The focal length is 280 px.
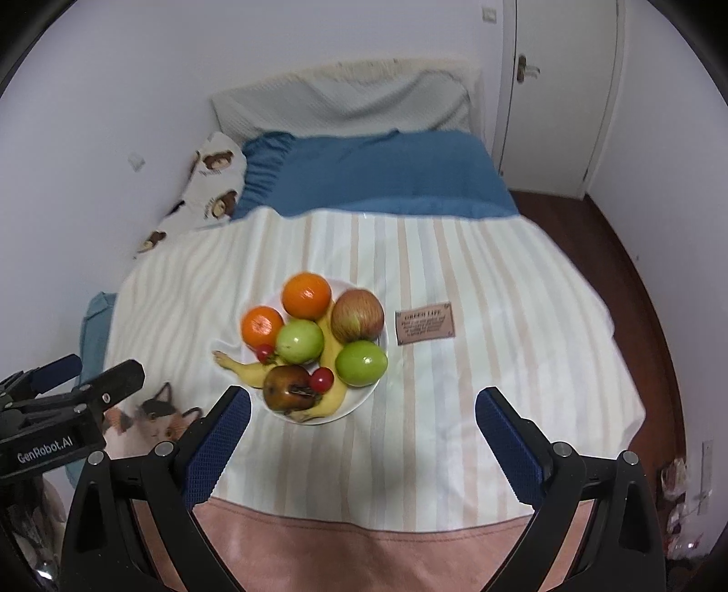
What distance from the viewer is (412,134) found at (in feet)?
4.15

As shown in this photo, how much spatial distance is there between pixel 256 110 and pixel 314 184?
28.34 inches

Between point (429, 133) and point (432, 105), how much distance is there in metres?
0.17

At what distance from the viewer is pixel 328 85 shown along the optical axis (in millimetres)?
1127

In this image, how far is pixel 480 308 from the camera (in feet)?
1.10

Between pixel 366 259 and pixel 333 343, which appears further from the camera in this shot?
pixel 366 259

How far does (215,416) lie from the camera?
8.5 centimetres

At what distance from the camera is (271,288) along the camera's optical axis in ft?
1.38

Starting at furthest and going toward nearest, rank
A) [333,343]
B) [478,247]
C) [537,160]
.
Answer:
[537,160] → [478,247] → [333,343]

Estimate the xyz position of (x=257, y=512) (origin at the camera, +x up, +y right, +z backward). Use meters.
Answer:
(-0.244, -0.124, -0.255)

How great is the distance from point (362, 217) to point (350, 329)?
0.738 feet

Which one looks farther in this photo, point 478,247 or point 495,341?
point 478,247

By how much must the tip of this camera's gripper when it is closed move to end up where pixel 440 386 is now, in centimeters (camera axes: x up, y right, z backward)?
(-5.1, 8.8, -17.1)

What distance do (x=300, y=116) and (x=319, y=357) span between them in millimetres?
1471

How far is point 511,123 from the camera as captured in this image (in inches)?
49.61

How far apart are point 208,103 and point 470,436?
73.47 inches

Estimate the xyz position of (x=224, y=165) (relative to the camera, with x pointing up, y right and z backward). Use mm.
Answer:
(680, -653, -1104)

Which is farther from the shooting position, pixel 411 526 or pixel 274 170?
pixel 274 170

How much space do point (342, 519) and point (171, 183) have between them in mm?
1425

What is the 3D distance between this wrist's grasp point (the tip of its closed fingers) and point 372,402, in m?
0.20

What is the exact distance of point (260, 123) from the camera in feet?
4.21

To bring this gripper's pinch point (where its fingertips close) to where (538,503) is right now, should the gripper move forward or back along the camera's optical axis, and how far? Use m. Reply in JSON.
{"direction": "back", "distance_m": 0.075}

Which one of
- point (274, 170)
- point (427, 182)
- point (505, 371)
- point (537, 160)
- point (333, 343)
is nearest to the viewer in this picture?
point (505, 371)

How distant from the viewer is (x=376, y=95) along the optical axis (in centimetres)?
116.5

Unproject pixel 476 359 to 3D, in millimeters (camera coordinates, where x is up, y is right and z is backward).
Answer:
(-59, 132, -303)

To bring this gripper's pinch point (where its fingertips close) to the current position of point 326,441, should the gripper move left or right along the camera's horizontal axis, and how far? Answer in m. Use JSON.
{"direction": "left", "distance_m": 0.043}

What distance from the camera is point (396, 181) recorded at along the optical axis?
104.8cm
